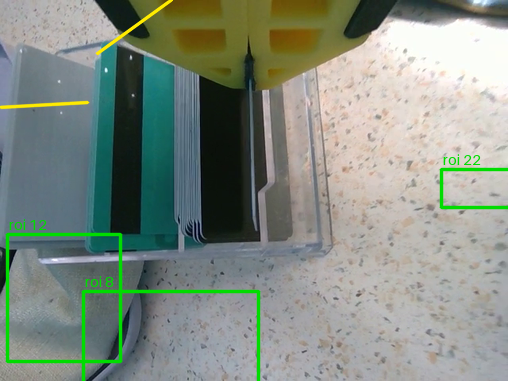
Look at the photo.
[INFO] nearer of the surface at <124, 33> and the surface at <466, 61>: The surface at <124, 33>
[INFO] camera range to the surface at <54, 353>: 17.3 cm
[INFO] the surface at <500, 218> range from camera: 12.6 cm
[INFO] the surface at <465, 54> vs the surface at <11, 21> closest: The surface at <465, 54>
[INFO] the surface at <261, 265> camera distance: 16.2 cm
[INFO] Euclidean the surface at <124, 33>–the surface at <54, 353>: 18.8 cm
